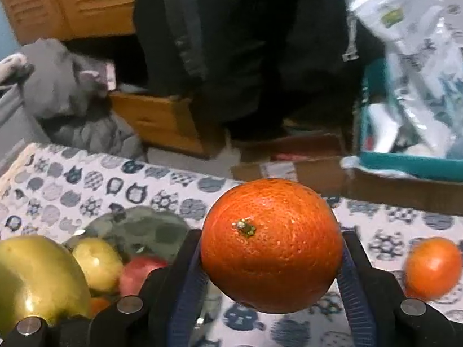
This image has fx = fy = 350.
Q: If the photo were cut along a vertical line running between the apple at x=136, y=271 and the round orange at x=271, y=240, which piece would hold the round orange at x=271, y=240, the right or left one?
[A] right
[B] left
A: [A]
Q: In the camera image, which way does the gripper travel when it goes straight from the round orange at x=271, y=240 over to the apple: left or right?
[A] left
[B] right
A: [A]
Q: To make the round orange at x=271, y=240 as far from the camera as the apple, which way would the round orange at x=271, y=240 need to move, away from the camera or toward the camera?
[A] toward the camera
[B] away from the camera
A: [B]
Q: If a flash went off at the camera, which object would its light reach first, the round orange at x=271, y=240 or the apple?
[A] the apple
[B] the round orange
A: [B]
